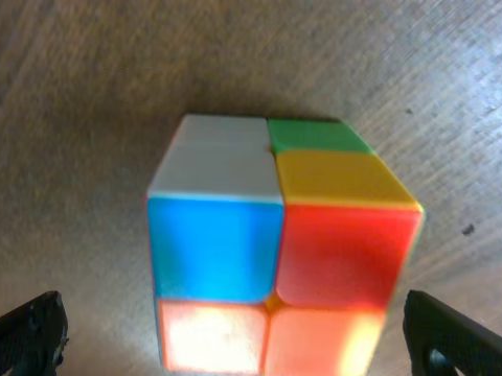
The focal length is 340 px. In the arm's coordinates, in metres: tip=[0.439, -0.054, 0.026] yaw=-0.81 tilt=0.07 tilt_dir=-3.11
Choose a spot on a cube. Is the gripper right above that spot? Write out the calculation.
Cube: at (283, 233)
Spot straight below the gripper: (225, 311)
Error right in the image ≈ 0.012 m
Error up in the image ≈ 0.038 m
Image right, in the arm's axes = (cos(yaw), sin(yaw)) = (cos(-0.81), sin(-0.81)) = (0.689, -0.724)
Image up, in the arm's axes = (-sin(yaw), cos(yaw)) = (0.724, 0.689)
Move = error right × image right + error up × image up = 0.012 × (0.689, -0.724) + 0.038 × (0.724, 0.689) = (0.036, 0.017) m
New position = tip + move = (0.439, -0.054) + (0.036, 0.017) = (0.475, -0.037) m
Length of the move = √(0.036² + 0.017²) = 0.040 m
Lined up (within 0.02 m)? 0.040 ≥ 0.02, so no
